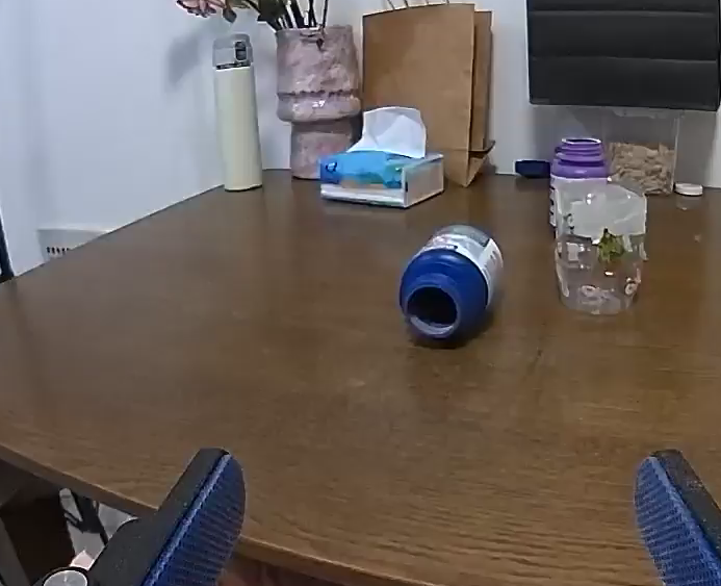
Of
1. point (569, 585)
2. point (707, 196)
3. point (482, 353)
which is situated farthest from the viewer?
point (707, 196)

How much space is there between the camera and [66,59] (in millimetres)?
1286

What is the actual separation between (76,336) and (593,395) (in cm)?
40.2

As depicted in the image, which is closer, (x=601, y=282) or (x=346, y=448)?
(x=346, y=448)

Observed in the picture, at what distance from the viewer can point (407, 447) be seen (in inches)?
13.16

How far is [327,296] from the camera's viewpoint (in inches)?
21.22

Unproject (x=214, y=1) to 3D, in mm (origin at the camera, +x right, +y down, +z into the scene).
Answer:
(-226, -427, 865)

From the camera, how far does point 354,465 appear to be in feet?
1.058

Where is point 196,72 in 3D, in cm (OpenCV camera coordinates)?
(-32.2, -41.6, 114.9)

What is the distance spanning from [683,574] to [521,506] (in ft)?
0.675

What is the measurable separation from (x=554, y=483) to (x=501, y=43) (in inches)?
30.44

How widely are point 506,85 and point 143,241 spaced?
1.873 ft

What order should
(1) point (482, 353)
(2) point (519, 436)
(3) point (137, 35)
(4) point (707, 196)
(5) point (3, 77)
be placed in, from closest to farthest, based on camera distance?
(2) point (519, 436) → (1) point (482, 353) → (4) point (707, 196) → (3) point (137, 35) → (5) point (3, 77)

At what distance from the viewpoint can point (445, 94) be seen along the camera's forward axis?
0.874 meters

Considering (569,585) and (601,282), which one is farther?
(601,282)

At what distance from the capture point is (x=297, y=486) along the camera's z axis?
1.019 ft

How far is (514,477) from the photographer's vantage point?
30.1 centimetres

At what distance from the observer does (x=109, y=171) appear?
4.388 ft

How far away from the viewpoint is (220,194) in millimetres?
946

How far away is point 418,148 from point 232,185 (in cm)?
31.2

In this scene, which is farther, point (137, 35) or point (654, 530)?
point (137, 35)

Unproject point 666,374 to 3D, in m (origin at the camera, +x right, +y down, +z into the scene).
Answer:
(0.193, 0.053, 0.371)

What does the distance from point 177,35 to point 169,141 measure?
0.214 metres
